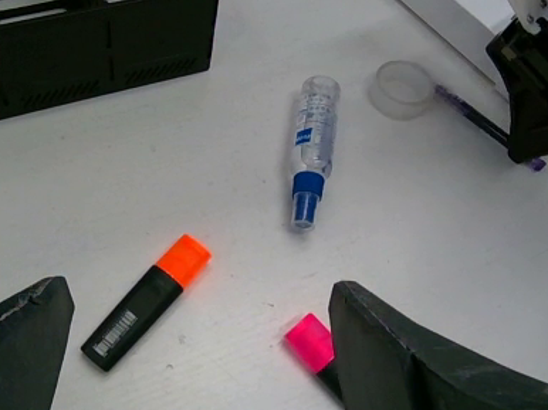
If I drag the blue cap @ column 308, row 185 straight away from the orange-capped highlighter @ column 145, row 302, which way does it move in the image, right or left?
Right.
If I stand where the camera is, which way do I move my hand to go from the orange-capped highlighter @ column 145, row 302 to the blue cap @ column 308, row 185, left or right?
Right.
If you index the photo as a matrix with rows counted from the top, does the blue cap @ column 308, row 185 sit in a later row than the pink-capped highlighter @ column 308, row 341?
No.
